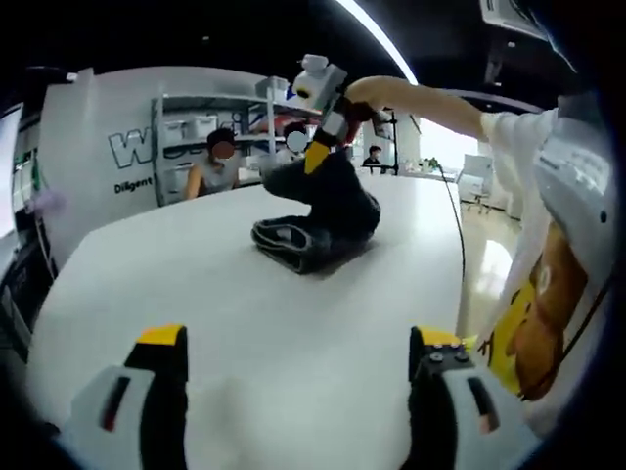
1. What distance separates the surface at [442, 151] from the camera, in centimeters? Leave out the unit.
466.5
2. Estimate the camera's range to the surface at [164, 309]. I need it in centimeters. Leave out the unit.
19.6
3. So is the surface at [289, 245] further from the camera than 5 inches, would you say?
Yes
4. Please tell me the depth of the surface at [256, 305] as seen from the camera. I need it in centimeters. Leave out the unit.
21.7
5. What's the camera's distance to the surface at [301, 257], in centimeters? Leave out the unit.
26.5
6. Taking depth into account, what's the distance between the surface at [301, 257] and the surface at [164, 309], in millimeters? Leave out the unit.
191
